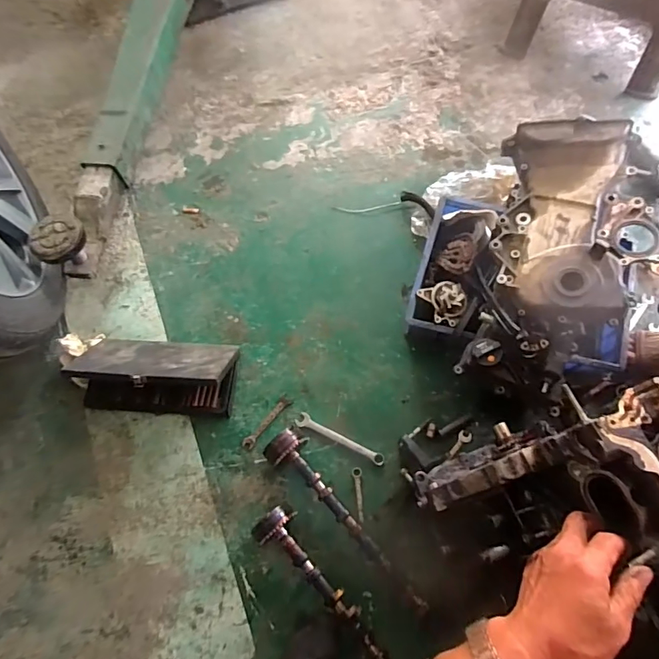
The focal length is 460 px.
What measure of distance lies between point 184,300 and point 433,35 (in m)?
1.042

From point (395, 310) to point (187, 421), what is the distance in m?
0.519

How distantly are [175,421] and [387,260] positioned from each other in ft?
1.959

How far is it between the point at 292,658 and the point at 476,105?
53.08 inches

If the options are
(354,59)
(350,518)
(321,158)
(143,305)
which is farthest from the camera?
(354,59)

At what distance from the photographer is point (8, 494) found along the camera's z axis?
0.912 meters

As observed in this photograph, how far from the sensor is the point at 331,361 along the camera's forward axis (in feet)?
3.318

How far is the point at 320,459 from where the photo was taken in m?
0.937

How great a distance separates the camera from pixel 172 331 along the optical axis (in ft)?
3.536

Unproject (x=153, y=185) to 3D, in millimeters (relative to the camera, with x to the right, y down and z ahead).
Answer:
(-468, -381, 1249)

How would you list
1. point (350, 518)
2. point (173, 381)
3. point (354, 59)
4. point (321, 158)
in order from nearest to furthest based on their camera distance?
1. point (350, 518)
2. point (173, 381)
3. point (321, 158)
4. point (354, 59)

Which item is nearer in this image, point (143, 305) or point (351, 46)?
point (143, 305)

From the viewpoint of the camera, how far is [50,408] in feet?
3.427

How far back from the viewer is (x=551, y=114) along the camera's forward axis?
3.915 ft

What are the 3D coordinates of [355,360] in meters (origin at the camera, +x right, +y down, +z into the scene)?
(0.058, 0.070, 1.016)

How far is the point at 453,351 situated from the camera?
963 millimetres

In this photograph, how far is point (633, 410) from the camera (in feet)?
1.318

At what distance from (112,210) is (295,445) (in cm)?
73.6

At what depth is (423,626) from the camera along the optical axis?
772 mm

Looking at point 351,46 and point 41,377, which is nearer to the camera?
point 41,377

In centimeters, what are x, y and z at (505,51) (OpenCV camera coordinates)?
(50.2, -78.9, 130.8)

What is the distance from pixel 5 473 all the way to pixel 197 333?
47.2 centimetres

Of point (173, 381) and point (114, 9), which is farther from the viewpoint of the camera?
point (114, 9)
